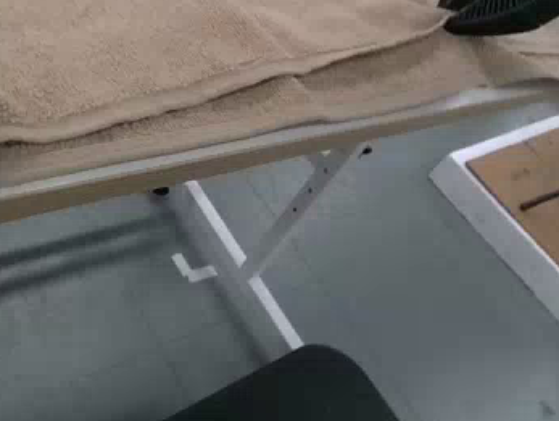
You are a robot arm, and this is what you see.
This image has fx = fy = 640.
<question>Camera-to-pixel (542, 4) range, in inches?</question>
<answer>~15 inches</answer>
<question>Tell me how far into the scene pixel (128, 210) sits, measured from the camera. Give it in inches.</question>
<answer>~49 inches</answer>
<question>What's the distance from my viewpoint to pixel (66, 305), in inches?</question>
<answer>~42 inches</answer>
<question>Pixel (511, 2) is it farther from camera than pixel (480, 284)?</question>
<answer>No</answer>
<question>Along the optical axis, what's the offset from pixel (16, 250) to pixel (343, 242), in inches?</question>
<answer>~18 inches</answer>
